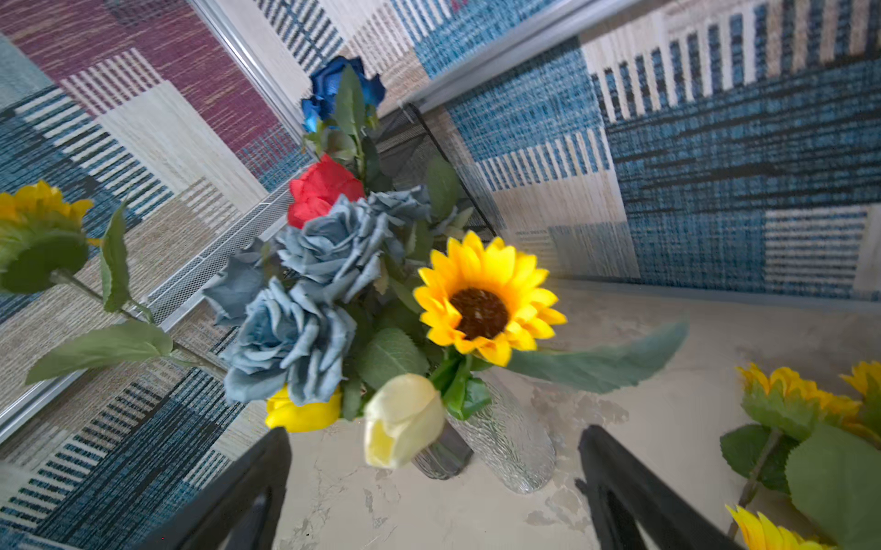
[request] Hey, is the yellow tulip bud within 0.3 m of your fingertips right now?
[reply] Yes
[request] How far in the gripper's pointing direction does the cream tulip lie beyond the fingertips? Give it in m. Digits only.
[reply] 0.032
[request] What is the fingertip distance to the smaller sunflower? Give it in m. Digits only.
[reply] 0.084
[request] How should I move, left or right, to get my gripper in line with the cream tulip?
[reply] left
